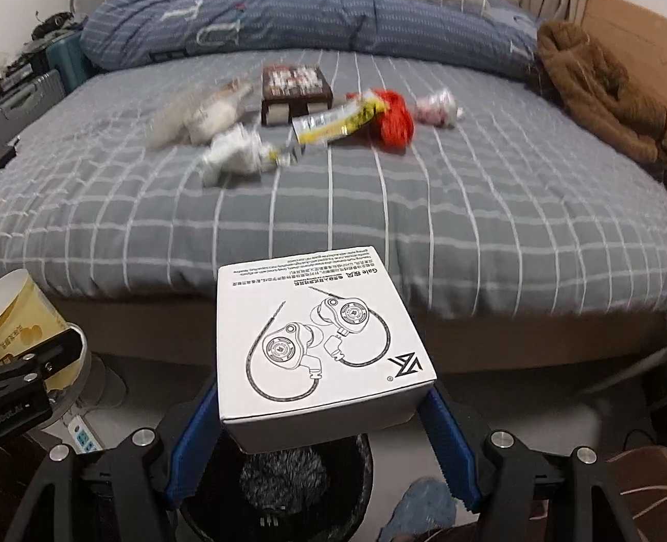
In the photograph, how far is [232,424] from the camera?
0.083m

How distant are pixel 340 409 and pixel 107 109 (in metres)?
0.764

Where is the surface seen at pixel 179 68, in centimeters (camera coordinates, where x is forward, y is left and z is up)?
(70.6, 43.8, 59.9)

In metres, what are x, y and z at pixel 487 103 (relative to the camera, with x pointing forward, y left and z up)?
(0.546, -0.322, 0.359)

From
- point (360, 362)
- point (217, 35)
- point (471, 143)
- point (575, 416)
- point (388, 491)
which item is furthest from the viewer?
point (217, 35)

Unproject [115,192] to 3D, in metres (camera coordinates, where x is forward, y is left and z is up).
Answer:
(0.282, 0.237, 0.091)

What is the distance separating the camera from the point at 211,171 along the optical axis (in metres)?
0.263

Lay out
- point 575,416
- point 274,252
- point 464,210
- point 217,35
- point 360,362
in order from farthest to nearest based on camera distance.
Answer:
1. point 217,35
2. point 575,416
3. point 464,210
4. point 274,252
5. point 360,362

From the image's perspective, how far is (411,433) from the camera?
61.2cm

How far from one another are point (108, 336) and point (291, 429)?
1.462 feet

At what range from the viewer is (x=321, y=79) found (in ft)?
1.308

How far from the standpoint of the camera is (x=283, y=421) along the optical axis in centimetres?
8.7

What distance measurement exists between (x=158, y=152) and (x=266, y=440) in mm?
384

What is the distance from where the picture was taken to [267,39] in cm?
75.7

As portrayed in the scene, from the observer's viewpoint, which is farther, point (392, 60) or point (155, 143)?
point (392, 60)

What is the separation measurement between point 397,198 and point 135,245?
24.7cm

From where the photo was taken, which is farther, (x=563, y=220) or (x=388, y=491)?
(x=388, y=491)

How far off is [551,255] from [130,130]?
23.17 inches

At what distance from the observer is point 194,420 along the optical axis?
0.078 metres

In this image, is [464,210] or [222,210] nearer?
[222,210]

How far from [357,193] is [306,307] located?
0.613 feet

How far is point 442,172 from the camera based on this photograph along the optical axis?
1.069 feet

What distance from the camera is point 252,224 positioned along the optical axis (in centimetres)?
26.1
